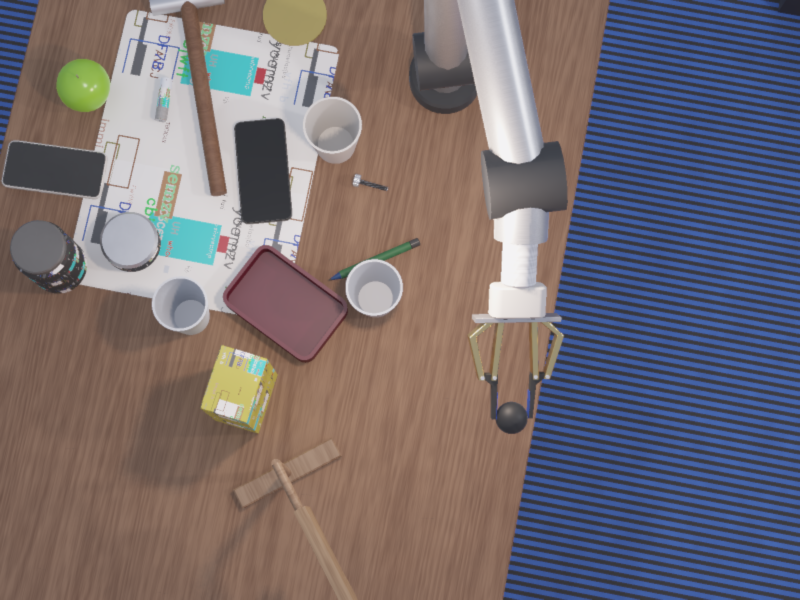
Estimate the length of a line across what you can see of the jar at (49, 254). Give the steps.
Real span ≈ 7.9 cm
Endpoints: (29, 277), (67, 235)
Span in the image = √((67 - 29)² + (277 - 235)²) = 57 px
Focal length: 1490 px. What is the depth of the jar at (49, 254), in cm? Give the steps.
Depth = focal length · real span / span in the image = 1490 · 7.9 / 57 = 206.5 cm
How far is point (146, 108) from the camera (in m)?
2.247
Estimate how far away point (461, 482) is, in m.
2.145
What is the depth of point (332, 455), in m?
2.141
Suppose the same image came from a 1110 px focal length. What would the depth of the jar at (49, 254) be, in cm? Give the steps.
Depth = focal length · real span / span in the image = 1110 · 7.9 / 57 = 153.8 cm
